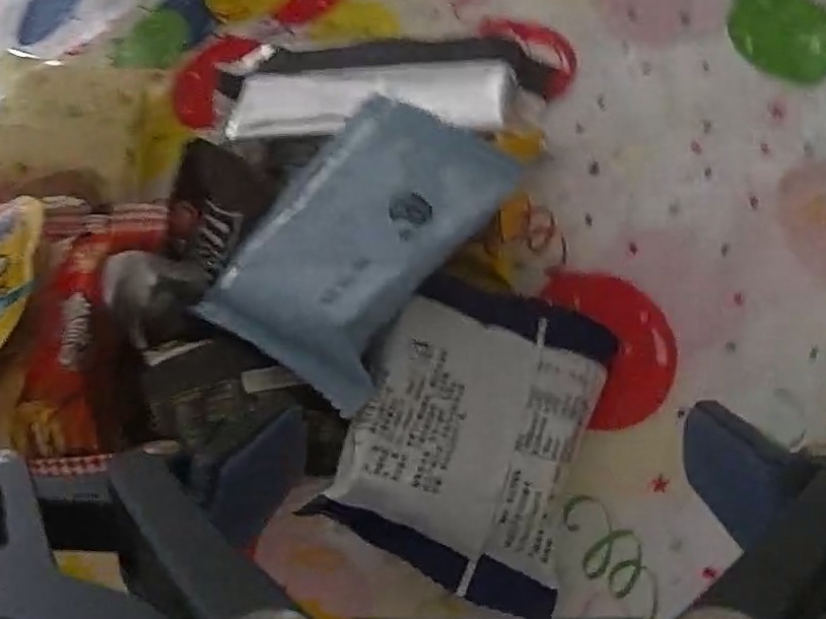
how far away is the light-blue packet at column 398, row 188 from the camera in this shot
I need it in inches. Estimated at 8.0 inches.
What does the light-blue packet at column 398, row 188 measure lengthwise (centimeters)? Roughly 7.9 centimeters at its longest.
